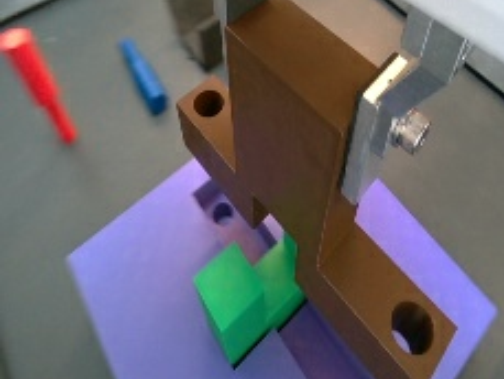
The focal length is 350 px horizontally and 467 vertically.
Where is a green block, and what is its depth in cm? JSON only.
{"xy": [232, 294], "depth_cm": 19.4}
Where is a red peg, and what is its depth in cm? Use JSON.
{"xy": [20, 45], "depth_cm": 29.9}
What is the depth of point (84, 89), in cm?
41.5
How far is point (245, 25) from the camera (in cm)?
14.4
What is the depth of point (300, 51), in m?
0.137
